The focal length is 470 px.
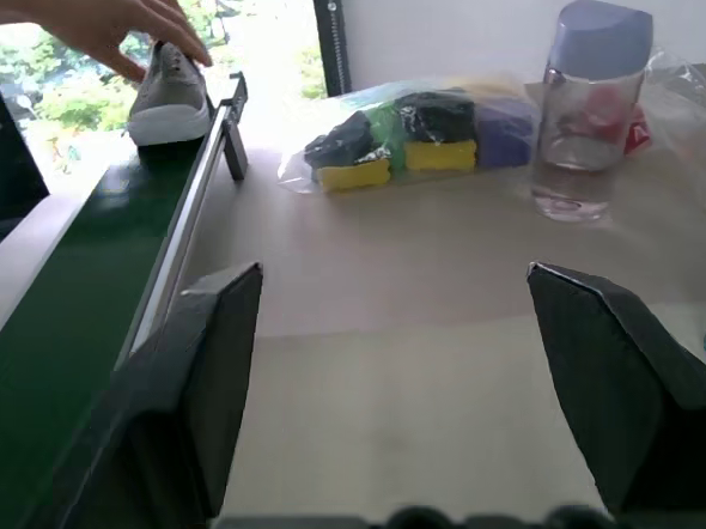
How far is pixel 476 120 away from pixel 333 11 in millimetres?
445

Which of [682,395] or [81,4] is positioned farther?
[81,4]

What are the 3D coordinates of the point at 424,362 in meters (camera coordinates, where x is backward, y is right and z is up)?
(-0.294, 0.044, -0.061)

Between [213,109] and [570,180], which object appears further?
[213,109]

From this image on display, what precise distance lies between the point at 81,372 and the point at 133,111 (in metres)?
0.261

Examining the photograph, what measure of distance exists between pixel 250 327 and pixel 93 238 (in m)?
0.260

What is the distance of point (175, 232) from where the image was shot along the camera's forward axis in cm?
30.9

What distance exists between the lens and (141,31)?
461mm

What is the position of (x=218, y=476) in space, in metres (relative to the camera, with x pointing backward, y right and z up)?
(-0.072, -0.020, -0.032)

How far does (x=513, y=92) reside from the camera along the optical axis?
16.82 inches

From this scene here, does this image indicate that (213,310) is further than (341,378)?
No

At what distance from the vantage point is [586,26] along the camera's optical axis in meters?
0.300

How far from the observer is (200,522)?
0.230 ft

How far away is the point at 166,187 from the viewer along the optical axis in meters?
0.352

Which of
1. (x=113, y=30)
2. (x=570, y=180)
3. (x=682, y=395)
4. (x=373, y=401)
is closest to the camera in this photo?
(x=682, y=395)

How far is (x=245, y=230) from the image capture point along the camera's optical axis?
0.426 meters

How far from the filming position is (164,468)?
65mm

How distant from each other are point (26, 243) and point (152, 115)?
0.514ft

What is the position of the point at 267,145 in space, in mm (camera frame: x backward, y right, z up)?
(-545, -99, 138)

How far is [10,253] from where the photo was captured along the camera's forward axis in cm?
39.7

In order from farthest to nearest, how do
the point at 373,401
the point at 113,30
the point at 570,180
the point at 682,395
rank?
1. the point at 113,30
2. the point at 570,180
3. the point at 373,401
4. the point at 682,395

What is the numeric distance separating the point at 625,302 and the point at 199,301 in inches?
2.70

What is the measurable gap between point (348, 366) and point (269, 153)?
1.029 ft
